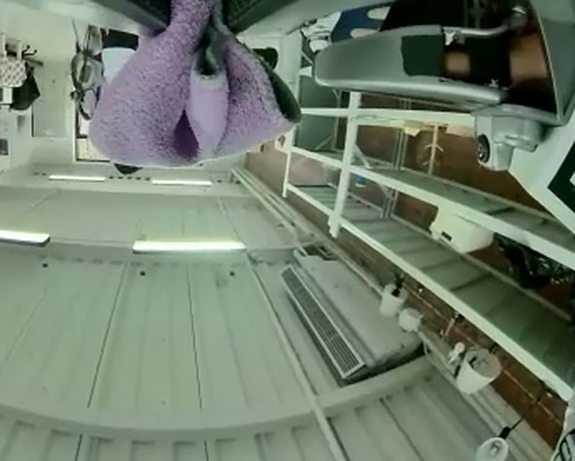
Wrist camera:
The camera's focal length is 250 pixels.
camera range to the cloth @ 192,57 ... 0.07m
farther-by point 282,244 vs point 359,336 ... 1.41m
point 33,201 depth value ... 3.05m
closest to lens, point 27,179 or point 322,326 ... point 322,326
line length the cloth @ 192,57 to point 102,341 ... 2.44m
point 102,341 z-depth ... 1.74m
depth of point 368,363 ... 1.99m
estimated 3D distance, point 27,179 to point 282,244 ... 5.06m
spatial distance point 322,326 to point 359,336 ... 0.31m
